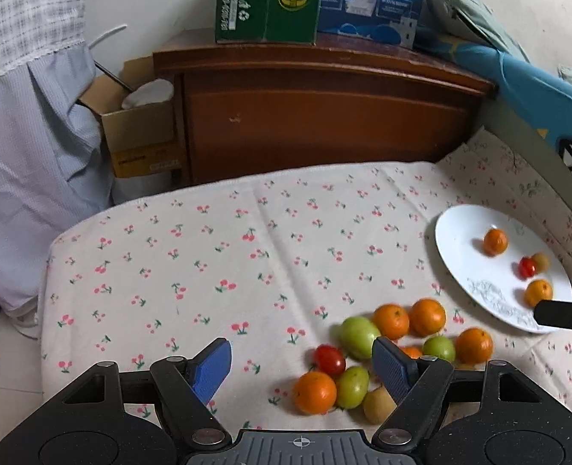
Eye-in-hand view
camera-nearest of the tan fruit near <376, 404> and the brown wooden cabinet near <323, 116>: the tan fruit
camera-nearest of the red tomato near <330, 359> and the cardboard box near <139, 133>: the red tomato
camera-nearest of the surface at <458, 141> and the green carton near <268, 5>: the green carton near <268, 5>
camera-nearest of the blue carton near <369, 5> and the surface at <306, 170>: the surface at <306, 170>
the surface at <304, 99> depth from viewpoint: 38.1 cm
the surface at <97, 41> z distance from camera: 56.1 cm
